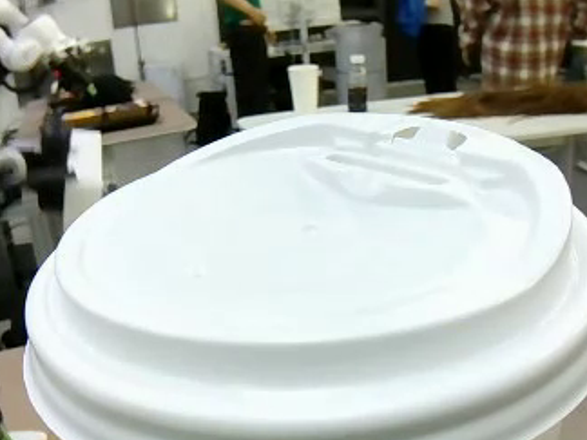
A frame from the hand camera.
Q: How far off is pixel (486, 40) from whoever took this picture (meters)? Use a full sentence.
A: From the viewpoint of this photo, pixel (486, 40) is 2.344 m away.
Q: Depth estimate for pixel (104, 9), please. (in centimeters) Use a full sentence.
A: Measured from the camera, pixel (104, 9) is 591.5 cm away.
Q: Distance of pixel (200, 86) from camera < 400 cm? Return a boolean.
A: false
